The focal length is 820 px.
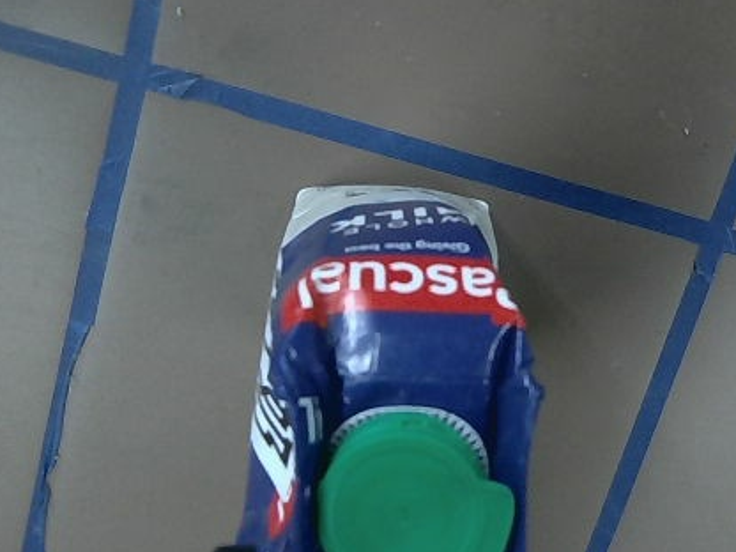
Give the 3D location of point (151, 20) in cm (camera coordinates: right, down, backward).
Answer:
(-7.8, -9.3, -30.6)

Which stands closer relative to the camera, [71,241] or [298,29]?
[298,29]

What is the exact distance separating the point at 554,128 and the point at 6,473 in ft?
0.870

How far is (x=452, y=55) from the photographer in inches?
12.06

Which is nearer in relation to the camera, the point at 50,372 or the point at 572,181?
the point at 572,181

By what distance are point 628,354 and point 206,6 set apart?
215mm

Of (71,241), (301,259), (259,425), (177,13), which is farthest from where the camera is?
(71,241)

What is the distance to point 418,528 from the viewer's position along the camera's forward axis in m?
0.146

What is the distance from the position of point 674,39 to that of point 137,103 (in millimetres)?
204

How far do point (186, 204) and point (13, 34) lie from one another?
0.085 metres

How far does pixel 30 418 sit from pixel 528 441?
262 millimetres

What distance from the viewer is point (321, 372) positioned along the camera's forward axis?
0.502 ft

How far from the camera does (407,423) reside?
0.488ft

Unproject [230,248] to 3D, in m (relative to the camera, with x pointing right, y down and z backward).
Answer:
(-0.053, -0.011, -0.329)

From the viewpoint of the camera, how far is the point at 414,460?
0.145 meters

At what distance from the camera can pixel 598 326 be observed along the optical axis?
1.095 feet

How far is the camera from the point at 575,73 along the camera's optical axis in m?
0.307

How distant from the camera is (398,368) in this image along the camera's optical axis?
154 millimetres

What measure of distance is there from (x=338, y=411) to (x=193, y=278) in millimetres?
191

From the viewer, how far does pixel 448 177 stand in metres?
0.319

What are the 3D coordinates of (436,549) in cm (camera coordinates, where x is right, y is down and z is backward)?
(1.2, 4.8, -14.6)

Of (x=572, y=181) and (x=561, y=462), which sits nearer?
(x=572, y=181)

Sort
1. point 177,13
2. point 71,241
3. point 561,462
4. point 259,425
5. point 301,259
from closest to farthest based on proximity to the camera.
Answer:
point 301,259 → point 259,425 → point 177,13 → point 71,241 → point 561,462
